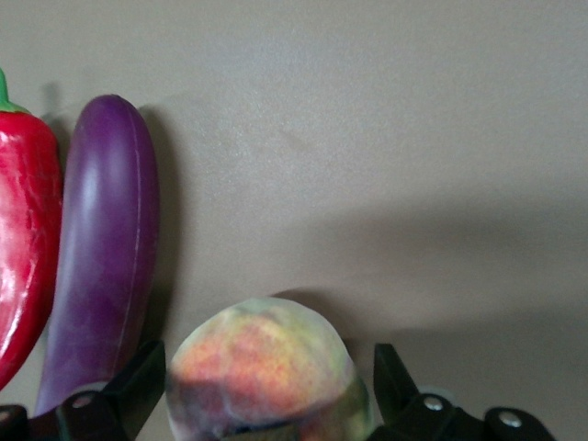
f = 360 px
(1) Which is farther from the gripper's fingertips, the purple eggplant or the red chili?
Solution: The red chili.
(2) In the picture, would the peach be moved right or left to get to the purple eggplant?
Solution: Left.
(3) Depth from the camera, the red chili as reference: is the peach farther or closer?
Solution: Closer.
(4) Should the peach go down or up in the frame in order to reach the purple eggplant?
Solution: Up.
